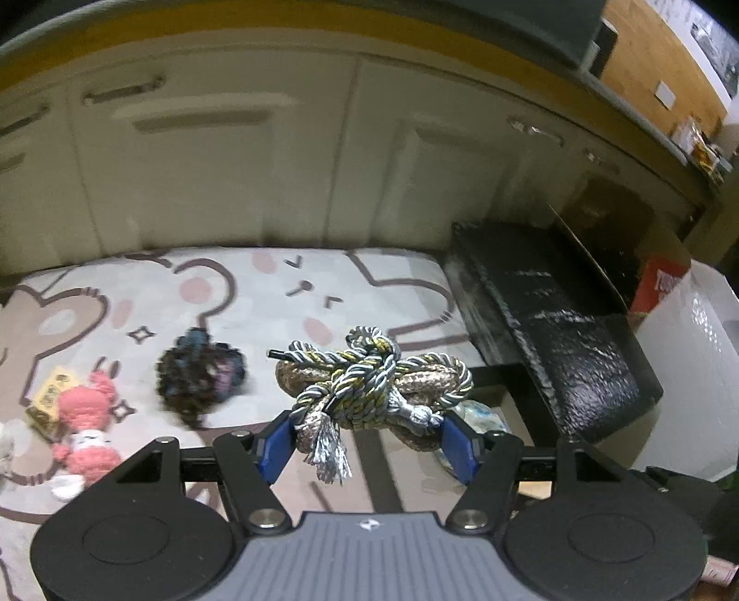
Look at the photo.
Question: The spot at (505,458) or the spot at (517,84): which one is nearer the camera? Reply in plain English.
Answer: Of the spot at (505,458) and the spot at (517,84), the one in front from the camera's view is the spot at (505,458).

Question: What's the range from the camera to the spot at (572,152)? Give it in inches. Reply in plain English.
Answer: From where the picture was taken, the spot at (572,152) is about 16.9 inches away.

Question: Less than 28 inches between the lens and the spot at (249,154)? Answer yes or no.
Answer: Yes

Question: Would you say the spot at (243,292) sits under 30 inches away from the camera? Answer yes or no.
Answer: Yes

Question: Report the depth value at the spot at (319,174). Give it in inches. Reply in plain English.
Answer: From where the picture was taken, the spot at (319,174) is about 16.2 inches away.

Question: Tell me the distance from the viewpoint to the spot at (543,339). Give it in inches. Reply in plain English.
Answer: The depth of the spot at (543,339) is 15.1 inches.

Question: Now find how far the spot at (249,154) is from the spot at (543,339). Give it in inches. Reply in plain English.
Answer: The actual distance between the spot at (543,339) and the spot at (249,154) is close to 16.7 inches.

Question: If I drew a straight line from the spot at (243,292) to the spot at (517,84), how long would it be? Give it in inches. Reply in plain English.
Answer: As the crow flies, the spot at (243,292) to the spot at (517,84) is 17.6 inches.

